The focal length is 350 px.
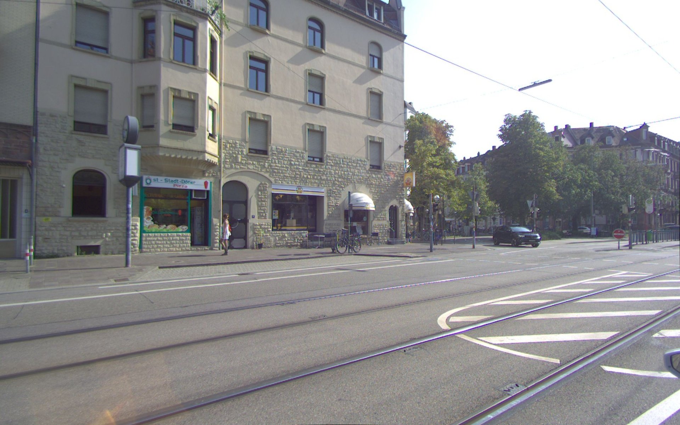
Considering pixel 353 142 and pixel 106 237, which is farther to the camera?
pixel 353 142

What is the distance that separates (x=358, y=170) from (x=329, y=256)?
29.2 feet

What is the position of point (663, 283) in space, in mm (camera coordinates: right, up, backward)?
(7840, -1608, -8522)

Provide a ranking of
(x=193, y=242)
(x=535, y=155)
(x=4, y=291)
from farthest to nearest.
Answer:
(x=535, y=155), (x=193, y=242), (x=4, y=291)

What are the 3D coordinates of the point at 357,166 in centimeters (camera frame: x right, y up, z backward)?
(100, 319, -2390)

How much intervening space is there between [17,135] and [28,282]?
7.62 metres

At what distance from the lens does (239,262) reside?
1436cm

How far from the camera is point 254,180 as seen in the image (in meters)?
19.5

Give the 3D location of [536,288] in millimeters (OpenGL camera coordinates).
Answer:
(4392, -1587, -7885)

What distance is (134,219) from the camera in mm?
15906

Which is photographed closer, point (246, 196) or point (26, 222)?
point (26, 222)

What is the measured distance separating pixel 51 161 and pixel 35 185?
108cm

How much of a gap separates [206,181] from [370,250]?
9.26 metres

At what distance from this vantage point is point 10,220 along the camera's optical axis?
45.2 ft

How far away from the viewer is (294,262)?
1460cm

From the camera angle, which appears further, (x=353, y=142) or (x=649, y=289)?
(x=353, y=142)

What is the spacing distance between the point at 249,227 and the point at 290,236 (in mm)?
2551

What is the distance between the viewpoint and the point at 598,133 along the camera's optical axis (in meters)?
68.2

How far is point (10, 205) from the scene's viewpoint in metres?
13.8

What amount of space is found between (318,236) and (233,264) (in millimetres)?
8455

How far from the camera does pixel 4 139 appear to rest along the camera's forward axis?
44.4 ft

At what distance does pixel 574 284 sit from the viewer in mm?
8325

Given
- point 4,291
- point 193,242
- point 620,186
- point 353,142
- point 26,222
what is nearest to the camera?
point 4,291
